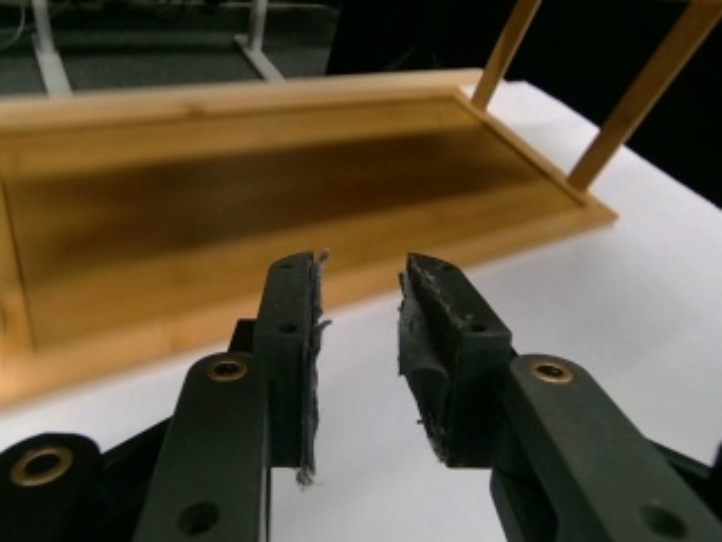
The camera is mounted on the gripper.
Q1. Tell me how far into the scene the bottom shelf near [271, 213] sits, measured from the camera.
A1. 32.5cm

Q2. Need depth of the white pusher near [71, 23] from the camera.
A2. Not in view

